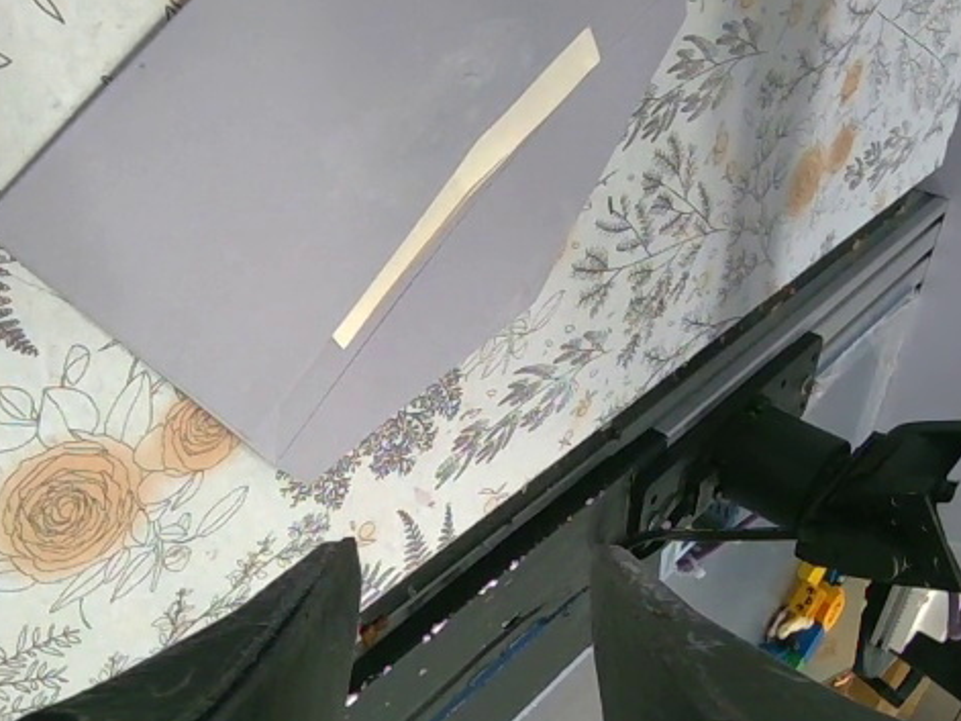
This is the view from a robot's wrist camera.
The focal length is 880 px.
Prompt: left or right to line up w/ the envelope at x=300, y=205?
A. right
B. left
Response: B

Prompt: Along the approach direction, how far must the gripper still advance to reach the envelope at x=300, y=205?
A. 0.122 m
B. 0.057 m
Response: A

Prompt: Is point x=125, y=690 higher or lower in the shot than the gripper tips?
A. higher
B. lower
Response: B

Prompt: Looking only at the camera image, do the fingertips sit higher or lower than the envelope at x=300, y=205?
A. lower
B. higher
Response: A

